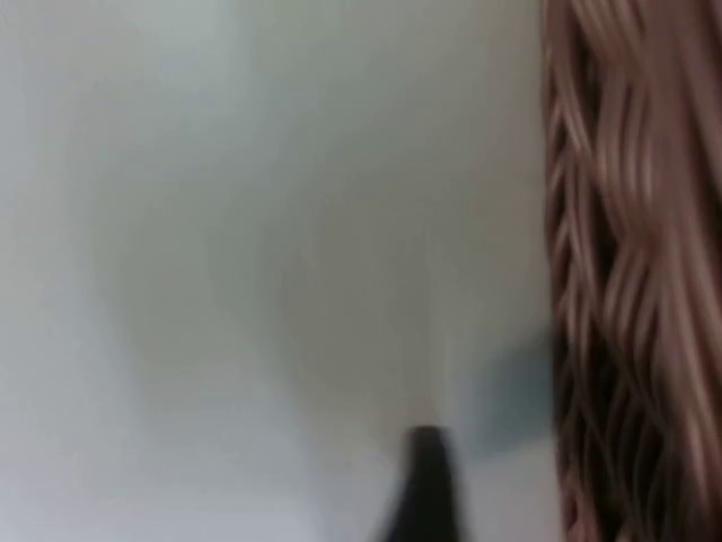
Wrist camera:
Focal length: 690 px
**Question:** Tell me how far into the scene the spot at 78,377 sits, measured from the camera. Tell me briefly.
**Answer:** It's about 4.3 inches away.

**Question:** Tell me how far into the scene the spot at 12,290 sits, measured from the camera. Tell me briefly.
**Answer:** It's about 4.0 inches away.

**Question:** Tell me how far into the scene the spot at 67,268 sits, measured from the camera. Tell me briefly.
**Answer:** It's about 4.1 inches away.

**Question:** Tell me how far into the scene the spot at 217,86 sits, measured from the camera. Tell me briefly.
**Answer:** It's about 4.1 inches away.

